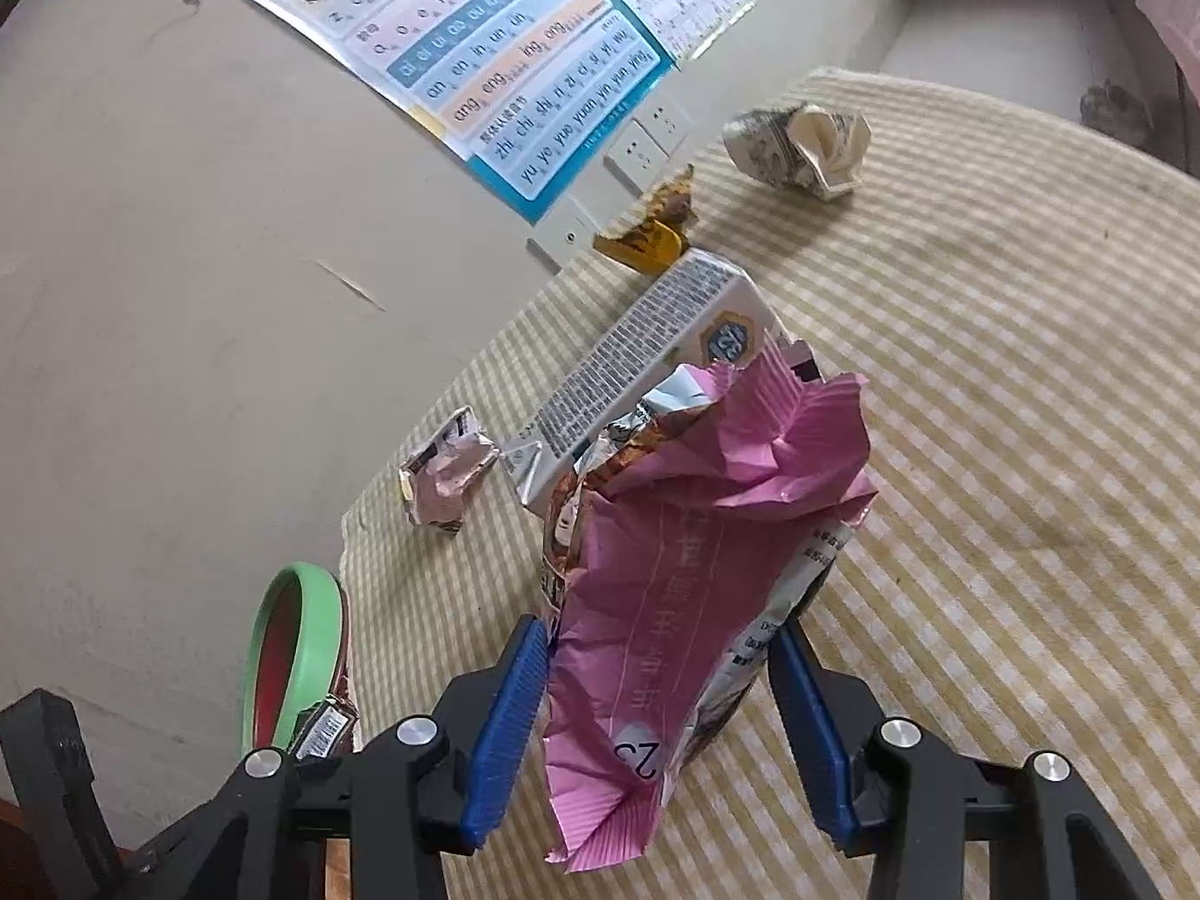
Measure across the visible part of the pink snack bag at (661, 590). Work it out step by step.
True size: about 4.7 cm
Edge pixels: (577, 534), (763, 657)
Size in pixels = sqrt((763 - 577)^2 + (657 - 534)^2) = 223 px
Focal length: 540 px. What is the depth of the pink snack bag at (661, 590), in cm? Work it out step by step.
Distance = focal length * true size / size in pixels = 540 * 4.7 / 223 = 11.4 cm
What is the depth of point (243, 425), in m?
0.44
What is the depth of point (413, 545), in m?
0.32
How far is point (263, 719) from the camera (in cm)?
40.2
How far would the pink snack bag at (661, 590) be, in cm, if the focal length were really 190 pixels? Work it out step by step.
Distance = focal length * true size / size in pixels = 190 * 4.7 / 223 = 4.0 cm
